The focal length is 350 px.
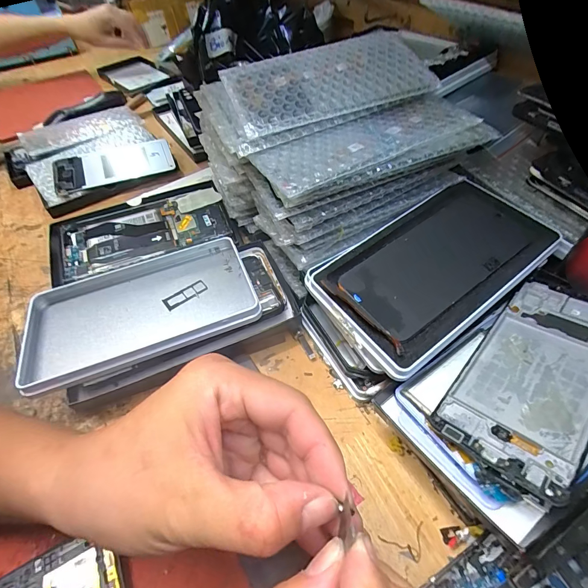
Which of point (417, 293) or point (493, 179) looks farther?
point (493, 179)

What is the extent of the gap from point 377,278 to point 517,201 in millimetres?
147

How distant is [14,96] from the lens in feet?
2.497

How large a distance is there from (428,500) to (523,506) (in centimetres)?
5.9

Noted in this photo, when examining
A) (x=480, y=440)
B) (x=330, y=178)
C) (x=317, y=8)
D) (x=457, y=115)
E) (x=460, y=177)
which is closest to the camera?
(x=480, y=440)

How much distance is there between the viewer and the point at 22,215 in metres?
0.448

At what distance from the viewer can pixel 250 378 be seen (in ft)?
0.535

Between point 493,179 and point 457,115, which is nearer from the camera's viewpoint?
point 457,115

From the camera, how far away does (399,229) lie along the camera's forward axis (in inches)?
11.27

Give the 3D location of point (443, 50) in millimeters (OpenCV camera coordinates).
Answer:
(142, -233, 332)

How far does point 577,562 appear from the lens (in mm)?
202

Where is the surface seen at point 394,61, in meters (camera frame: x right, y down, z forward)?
(0.084, -0.195, 0.292)

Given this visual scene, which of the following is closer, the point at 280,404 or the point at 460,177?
the point at 280,404

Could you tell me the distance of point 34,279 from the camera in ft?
1.233

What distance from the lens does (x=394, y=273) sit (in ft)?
0.878

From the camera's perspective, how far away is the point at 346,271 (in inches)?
10.65

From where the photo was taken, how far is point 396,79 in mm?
287

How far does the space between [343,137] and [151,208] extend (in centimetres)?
21.5

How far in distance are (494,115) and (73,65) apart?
799mm

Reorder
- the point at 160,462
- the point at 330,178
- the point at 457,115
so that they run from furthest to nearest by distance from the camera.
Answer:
the point at 457,115 > the point at 330,178 > the point at 160,462

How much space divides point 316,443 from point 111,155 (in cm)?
51.7

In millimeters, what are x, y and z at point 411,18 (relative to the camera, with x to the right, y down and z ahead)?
(130, -306, 387)

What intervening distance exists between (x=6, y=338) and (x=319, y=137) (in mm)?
340
